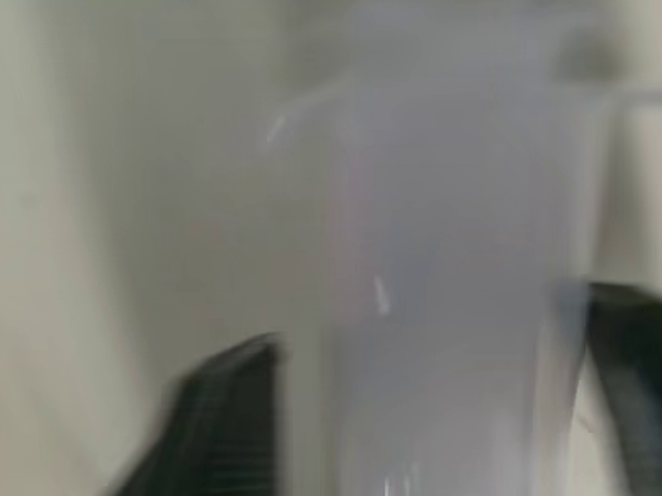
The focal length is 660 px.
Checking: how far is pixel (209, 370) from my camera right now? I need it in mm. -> 88 millimeters
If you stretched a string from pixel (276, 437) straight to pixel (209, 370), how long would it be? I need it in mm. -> 14 millimeters
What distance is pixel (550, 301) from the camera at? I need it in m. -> 0.099 meters
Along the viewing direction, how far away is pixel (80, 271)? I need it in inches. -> 5.9 inches
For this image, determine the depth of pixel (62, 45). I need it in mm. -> 143 millimeters
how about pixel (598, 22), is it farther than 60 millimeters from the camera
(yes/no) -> Yes
